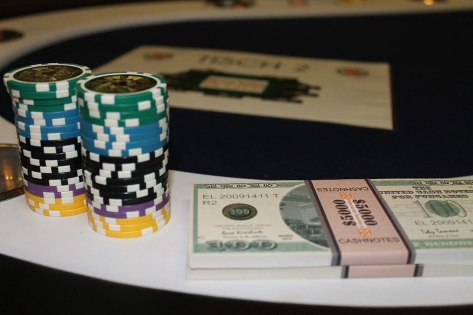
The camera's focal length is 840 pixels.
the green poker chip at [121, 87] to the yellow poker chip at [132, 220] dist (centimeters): 6
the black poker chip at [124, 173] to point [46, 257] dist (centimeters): 6
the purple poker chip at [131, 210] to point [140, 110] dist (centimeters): 5
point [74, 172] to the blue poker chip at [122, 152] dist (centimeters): 5
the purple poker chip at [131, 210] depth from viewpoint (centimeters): 40
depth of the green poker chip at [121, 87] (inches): 16
